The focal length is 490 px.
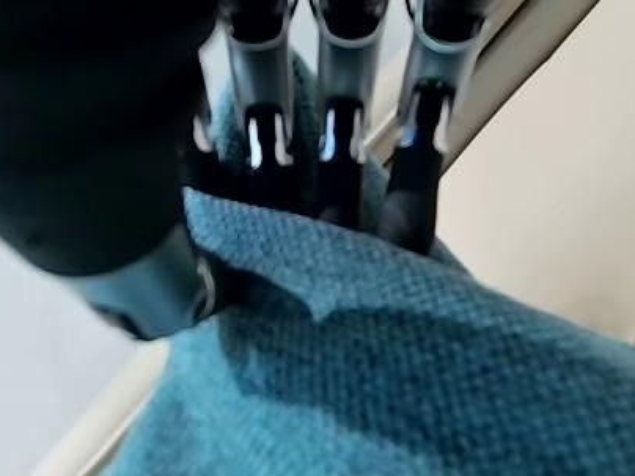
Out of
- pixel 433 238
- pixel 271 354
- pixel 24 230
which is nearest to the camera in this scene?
pixel 24 230

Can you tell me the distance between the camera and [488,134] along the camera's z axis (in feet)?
1.596

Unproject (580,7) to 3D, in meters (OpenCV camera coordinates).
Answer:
(0.270, -0.238, 0.507)

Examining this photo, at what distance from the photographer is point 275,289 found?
10.4 centimetres

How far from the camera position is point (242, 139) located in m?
0.131

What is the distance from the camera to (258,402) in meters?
0.099

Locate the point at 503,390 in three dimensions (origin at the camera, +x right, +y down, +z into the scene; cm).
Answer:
(3.2, 2.6, 8.7)

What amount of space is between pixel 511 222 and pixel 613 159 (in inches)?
3.80

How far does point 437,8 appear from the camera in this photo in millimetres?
103

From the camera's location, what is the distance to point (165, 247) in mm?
79

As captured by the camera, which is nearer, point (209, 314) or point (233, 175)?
point (209, 314)

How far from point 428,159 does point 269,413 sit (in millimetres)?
70

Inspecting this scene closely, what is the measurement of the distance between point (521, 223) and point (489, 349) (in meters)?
0.368

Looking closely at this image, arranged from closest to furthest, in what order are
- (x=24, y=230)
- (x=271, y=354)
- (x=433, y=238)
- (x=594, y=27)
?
(x=24, y=230) → (x=271, y=354) → (x=433, y=238) → (x=594, y=27)

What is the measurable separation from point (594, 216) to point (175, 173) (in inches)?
16.19

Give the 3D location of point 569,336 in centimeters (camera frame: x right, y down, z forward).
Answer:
(4.5, 1.8, 9.0)

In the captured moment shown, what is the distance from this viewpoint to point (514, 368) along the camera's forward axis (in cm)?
8.8

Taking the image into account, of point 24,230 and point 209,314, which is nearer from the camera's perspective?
point 24,230

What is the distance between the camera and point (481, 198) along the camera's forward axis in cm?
45.6

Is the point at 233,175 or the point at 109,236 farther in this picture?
the point at 233,175

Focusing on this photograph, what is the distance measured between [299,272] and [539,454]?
53 mm

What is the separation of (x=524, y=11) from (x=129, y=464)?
57.2cm

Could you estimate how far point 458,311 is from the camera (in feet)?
0.306
